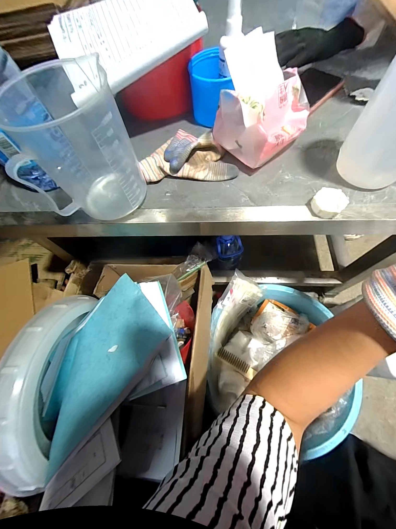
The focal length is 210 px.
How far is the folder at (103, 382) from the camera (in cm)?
39.0
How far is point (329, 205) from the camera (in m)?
0.265
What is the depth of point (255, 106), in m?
0.238
